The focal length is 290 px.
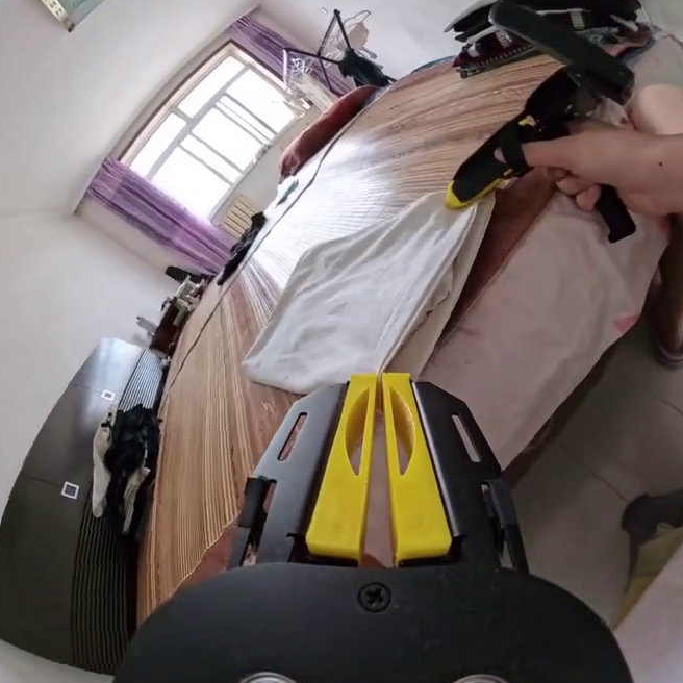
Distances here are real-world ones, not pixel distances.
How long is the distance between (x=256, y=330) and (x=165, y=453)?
748 millimetres

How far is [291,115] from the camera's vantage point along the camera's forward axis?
4408mm

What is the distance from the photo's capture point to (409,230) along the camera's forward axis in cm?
44.8

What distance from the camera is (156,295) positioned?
3.967 meters

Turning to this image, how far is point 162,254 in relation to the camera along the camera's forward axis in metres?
4.586

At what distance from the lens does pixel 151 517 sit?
0.893 m

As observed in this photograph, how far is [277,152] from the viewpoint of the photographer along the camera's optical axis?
4.556 m

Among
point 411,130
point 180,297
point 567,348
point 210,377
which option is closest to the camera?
point 567,348

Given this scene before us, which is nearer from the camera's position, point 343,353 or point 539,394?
point 539,394

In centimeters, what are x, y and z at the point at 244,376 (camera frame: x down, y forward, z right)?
(8.4, 73.2, -25.0)

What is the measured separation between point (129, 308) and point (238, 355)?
3.394 metres

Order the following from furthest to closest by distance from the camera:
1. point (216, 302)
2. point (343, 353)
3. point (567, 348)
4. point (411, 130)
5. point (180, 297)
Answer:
point (180, 297), point (216, 302), point (411, 130), point (343, 353), point (567, 348)

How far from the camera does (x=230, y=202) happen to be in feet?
15.590

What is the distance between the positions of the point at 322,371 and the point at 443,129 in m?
0.644

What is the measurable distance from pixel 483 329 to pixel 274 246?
1.085m

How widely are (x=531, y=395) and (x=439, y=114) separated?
79.0cm

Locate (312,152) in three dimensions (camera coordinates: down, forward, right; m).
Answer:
(-1.252, 1.758, -0.213)

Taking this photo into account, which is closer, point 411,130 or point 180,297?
point 411,130

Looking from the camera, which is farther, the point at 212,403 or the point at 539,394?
the point at 212,403

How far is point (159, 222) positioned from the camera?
4.307 m

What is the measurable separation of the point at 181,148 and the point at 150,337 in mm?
3554

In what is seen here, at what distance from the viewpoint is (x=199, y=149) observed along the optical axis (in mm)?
4284

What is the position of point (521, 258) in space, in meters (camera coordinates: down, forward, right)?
(-0.097, 0.284, 0.196)
